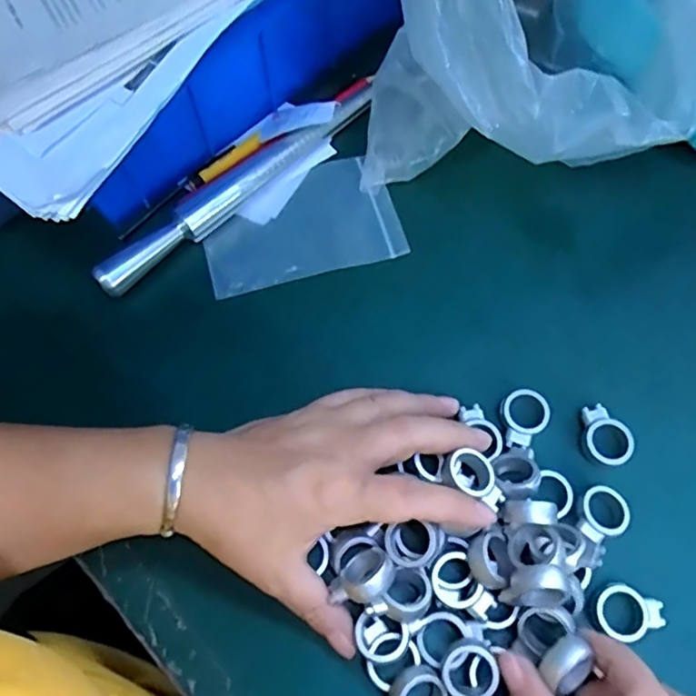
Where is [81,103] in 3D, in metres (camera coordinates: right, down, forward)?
(-0.134, -0.123, 0.302)

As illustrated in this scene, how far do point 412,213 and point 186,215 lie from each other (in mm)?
142

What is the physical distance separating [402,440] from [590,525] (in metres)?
0.11

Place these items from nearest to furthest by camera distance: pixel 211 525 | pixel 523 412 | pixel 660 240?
pixel 211 525
pixel 523 412
pixel 660 240

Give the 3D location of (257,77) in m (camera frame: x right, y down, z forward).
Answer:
(-0.056, -0.168, 0.373)

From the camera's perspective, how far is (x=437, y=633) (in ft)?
0.98

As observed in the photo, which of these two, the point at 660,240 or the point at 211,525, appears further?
the point at 660,240

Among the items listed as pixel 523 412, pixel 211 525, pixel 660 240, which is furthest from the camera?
pixel 660 240

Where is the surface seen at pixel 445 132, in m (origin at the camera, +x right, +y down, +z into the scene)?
(0.060, -0.133, 0.370)

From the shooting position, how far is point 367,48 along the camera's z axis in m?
0.42

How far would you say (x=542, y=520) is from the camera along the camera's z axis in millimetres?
291

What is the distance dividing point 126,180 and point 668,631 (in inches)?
15.31

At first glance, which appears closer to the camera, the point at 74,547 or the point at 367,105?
the point at 74,547

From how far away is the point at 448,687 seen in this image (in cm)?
28.0

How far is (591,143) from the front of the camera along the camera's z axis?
1.044 feet

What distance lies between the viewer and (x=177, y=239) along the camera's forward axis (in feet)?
1.21

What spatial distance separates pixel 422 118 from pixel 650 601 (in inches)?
11.89

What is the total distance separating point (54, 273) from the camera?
386 millimetres

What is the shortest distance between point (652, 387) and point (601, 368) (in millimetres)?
33

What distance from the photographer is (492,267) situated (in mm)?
375

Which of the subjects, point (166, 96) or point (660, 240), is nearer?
point (166, 96)

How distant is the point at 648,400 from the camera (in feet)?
1.17

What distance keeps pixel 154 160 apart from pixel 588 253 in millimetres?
276
